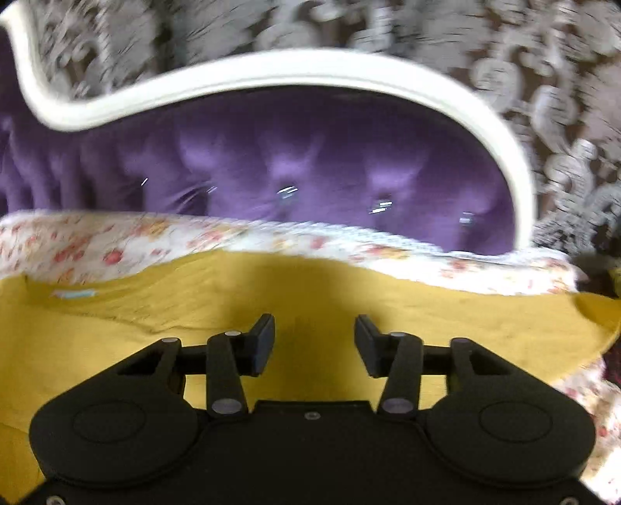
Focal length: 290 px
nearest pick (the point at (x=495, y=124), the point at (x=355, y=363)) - the point at (x=355, y=363)
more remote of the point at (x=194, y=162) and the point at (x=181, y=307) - the point at (x=194, y=162)
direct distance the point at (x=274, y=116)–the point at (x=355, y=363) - 239 millimeters
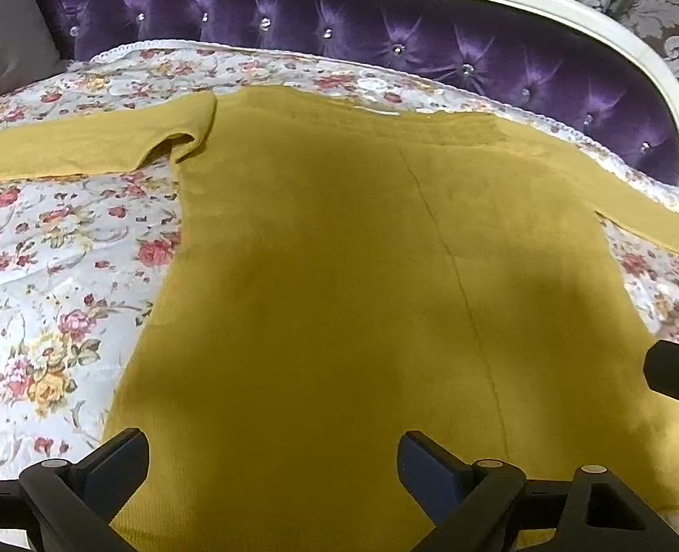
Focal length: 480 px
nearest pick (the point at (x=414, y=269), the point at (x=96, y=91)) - the point at (x=414, y=269)
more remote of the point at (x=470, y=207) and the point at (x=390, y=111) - the point at (x=390, y=111)
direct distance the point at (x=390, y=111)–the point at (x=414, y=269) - 272 millimeters
